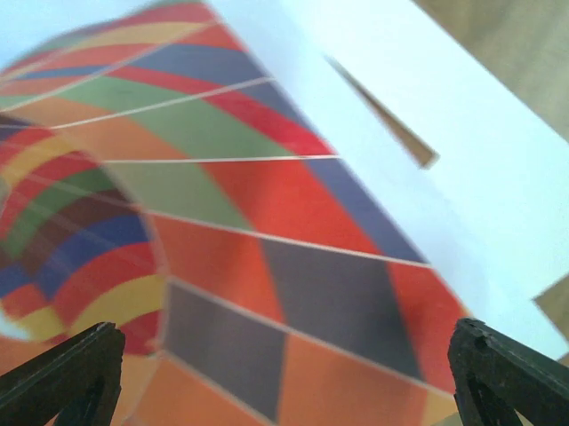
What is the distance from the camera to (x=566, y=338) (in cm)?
11.0

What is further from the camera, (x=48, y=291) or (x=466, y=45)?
(x=48, y=291)

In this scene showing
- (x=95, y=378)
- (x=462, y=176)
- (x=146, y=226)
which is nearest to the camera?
(x=95, y=378)

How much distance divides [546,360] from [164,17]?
0.136 metres

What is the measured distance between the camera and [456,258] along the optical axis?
0.353ft

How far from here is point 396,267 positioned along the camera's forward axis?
0.369 feet

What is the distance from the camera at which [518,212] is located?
10.2 cm

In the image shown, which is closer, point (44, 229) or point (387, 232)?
point (387, 232)

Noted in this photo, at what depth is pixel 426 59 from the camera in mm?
98

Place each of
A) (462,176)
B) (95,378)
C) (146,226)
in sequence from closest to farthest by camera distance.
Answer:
1. (95,378)
2. (462,176)
3. (146,226)

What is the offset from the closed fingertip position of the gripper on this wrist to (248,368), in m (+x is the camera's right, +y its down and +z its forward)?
(-0.014, 0.024, 0.038)

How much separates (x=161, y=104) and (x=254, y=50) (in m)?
0.037

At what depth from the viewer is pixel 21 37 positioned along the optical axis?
0.125 meters

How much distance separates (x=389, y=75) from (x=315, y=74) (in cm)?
2.2

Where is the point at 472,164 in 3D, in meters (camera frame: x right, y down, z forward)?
(0.055, -0.015, 0.101)

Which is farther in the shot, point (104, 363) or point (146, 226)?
point (146, 226)

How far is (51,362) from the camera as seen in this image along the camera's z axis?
6.9 centimetres

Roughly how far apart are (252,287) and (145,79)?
3.17 inches

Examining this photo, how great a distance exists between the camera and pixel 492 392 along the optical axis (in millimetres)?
81

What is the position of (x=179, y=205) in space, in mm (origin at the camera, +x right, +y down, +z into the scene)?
(-37, -4, 124)

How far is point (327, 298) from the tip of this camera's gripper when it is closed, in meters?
0.030

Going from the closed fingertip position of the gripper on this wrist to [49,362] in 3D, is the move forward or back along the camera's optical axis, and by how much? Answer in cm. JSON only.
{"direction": "back", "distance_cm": 2.6}

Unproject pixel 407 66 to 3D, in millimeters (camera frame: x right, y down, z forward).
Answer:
(36, -43, 99)

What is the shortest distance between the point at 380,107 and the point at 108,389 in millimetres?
108

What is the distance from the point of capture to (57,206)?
0.136 metres

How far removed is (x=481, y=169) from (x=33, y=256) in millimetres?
171

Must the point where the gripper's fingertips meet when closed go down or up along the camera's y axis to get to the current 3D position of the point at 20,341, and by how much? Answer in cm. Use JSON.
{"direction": "down", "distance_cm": 2.2}
